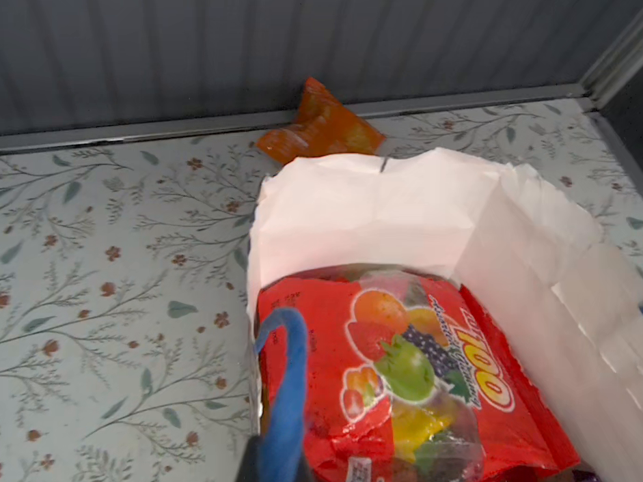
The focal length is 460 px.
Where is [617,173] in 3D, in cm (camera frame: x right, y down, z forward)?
(41.7, -9.4, 70.3)

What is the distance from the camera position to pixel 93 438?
421 millimetres

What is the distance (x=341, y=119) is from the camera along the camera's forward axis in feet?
1.952

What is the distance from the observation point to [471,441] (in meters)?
0.273

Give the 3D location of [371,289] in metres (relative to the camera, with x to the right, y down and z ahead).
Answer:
(0.031, 0.029, 0.311)

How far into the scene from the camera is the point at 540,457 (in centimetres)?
28.0

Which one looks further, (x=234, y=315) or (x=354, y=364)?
(x=234, y=315)

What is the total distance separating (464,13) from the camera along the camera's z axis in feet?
1.977

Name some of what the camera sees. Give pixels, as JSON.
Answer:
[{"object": "blue cord handle", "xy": [293, 379]}]

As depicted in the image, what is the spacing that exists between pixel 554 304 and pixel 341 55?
0.424m

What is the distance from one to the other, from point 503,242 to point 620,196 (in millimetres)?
480

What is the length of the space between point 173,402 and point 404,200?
0.301m

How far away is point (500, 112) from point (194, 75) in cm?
45.7

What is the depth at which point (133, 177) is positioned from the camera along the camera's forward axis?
541 millimetres

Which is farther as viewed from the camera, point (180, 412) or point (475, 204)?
point (180, 412)

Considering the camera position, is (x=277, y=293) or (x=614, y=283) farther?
(x=277, y=293)

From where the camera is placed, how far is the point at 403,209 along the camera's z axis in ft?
0.997

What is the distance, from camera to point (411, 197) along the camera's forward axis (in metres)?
0.299
